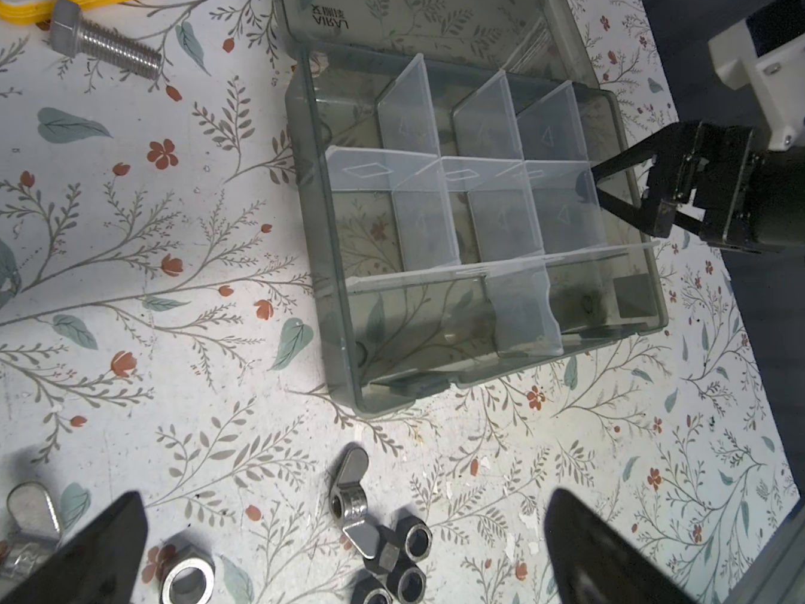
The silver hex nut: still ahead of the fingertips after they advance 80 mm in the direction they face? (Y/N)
N.
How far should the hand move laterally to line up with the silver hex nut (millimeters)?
75 mm left.
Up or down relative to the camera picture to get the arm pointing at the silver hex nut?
Down.
